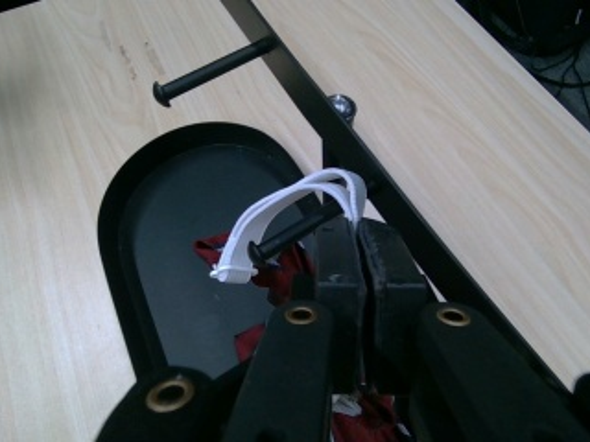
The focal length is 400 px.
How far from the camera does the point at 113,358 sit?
0.916 ft

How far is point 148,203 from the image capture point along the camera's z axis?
1.065ft

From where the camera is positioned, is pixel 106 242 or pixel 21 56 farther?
pixel 21 56

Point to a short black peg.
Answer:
(292, 232)

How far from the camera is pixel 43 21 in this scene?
16.91 inches

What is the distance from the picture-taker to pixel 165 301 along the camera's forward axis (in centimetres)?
29.1

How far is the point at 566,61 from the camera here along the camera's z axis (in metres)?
1.25

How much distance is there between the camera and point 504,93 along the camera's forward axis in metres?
0.36

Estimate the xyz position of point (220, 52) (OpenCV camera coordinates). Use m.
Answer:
(-0.073, -0.167, 0.398)

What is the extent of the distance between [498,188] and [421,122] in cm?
8.7

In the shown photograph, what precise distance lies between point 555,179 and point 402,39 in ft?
0.65

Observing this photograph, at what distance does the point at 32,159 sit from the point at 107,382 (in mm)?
208

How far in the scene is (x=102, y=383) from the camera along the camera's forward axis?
27.2cm

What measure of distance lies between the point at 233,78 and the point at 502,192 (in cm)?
26.1

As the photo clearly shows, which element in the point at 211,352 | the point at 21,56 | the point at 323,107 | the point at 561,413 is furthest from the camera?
the point at 21,56

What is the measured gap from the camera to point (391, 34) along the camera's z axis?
39.7 centimetres

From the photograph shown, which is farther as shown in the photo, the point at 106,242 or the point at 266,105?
the point at 266,105

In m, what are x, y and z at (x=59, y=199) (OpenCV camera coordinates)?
(-0.192, -0.017, 0.335)
